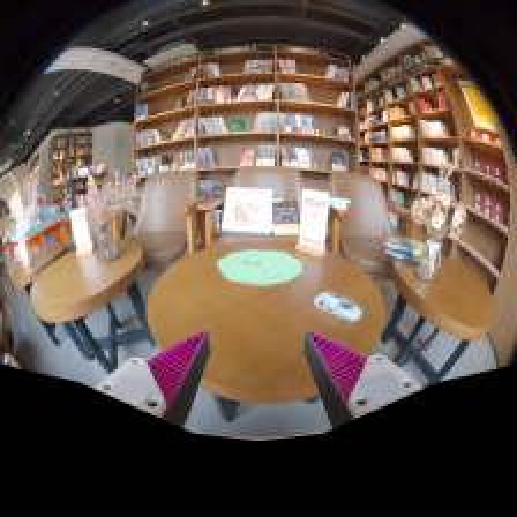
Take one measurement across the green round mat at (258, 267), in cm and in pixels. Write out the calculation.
Actual size ~ 24.8 cm
Edge pixels: (218, 267), (301, 267)
Apparent size = 301 - 218 = 83 px
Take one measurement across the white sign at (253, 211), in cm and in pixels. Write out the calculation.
Actual size ~ 28.6 cm
Edge pixels: (225, 211), (271, 211)
Apparent size = 271 - 225 = 46 px
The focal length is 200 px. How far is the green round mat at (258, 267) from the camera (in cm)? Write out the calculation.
Distance from the camera = focal length * actual size / apparent size = 200 * 24.8 / 83 = 59.8 cm
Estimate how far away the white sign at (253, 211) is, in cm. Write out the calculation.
Distance from the camera = focal length * actual size / apparent size = 200 * 28.6 / 46 = 124.3 cm
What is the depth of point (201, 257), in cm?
65.8
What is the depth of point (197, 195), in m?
1.290
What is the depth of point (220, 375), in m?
0.272
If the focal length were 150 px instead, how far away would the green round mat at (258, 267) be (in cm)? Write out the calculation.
Distance from the camera = focal length * actual size / apparent size = 150 * 24.8 / 83 = 44.8 cm
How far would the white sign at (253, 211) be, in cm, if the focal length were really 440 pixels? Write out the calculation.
Distance from the camera = focal length * actual size / apparent size = 440 * 28.6 / 46 = 273.6 cm
